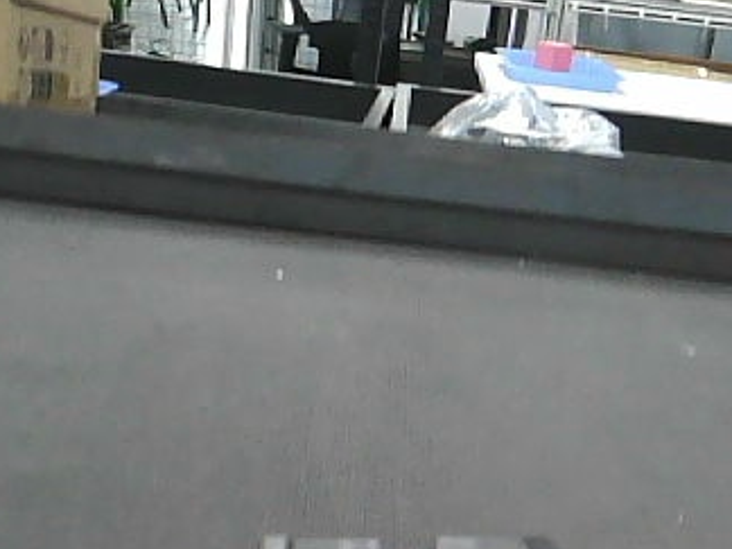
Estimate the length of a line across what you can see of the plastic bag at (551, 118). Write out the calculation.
Physical span ≈ 22.7 cm
Endpoints: (455, 109), (612, 125)
Apparent span = √((612 - 455)² + (125 - 109)²) = 158 px
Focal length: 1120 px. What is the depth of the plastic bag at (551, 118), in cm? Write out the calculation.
Depth = focal length × physical span / apparent span = 1120 × 22.7 / 158 = 160.9 cm
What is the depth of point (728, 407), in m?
0.691
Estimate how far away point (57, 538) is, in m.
0.483
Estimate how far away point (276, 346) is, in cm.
69.9
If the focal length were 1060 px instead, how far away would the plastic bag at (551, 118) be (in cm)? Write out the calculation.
Depth = focal length × physical span / apparent span = 1060 × 22.7 / 158 = 152.3 cm
